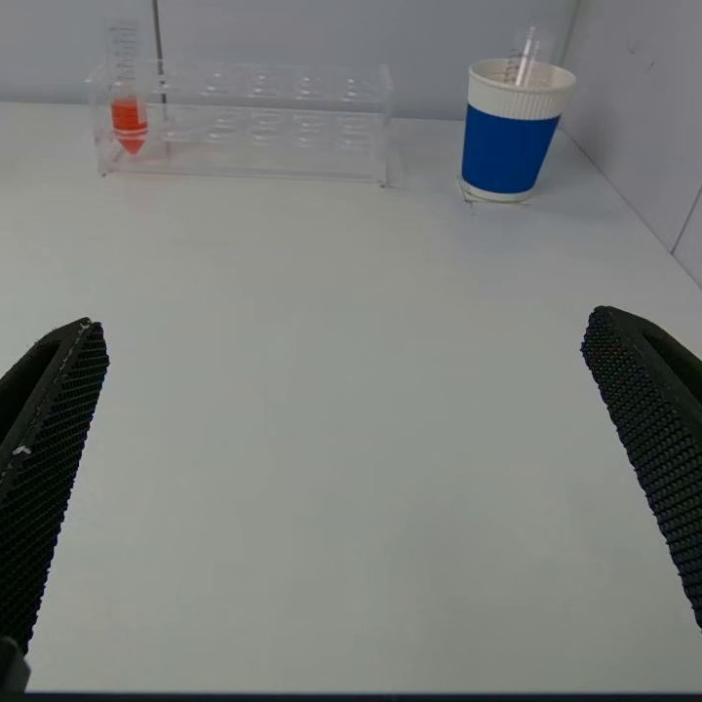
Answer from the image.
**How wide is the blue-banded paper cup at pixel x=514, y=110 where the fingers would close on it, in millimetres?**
63 millimetres

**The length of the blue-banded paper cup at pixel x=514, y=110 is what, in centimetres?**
8.9 centimetres

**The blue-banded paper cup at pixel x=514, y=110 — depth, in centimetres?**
45.2 centimetres

